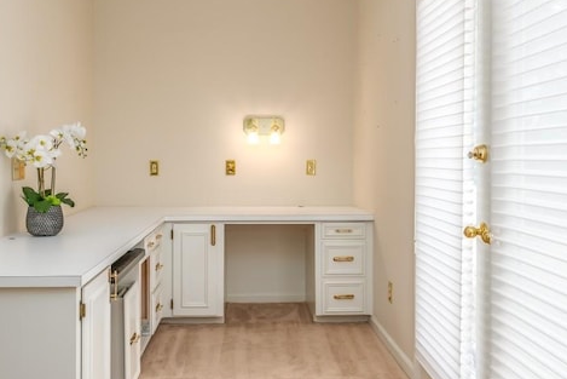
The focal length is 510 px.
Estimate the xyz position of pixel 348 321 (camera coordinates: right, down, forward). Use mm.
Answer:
(471, 952, 3770)

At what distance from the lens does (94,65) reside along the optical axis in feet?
13.4

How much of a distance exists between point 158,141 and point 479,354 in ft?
9.82

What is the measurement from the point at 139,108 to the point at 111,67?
0.40m

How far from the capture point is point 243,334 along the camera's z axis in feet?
11.5

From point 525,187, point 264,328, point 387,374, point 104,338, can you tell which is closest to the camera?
point 525,187

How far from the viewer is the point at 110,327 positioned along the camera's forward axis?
2291mm

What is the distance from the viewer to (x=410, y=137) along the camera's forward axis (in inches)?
108

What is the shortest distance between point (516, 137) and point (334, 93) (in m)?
2.68

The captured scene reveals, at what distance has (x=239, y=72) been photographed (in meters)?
4.16

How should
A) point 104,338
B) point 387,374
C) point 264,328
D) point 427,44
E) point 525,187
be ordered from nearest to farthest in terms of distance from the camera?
point 525,187, point 104,338, point 427,44, point 387,374, point 264,328

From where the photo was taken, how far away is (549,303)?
1472 millimetres

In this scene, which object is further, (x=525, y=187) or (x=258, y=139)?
(x=258, y=139)

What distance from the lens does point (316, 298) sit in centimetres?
370

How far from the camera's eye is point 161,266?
348 cm

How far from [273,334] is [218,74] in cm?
208

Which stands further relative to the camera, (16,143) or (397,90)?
(397,90)

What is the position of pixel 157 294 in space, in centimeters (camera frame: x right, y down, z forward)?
(-83, 69, 338)

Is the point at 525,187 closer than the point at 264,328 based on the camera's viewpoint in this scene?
Yes

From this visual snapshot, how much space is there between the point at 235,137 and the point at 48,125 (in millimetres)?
1509

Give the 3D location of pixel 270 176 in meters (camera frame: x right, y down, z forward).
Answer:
(-0.11, -0.11, 4.24)

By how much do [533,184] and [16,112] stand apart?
245 centimetres

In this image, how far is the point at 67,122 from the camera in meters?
3.45
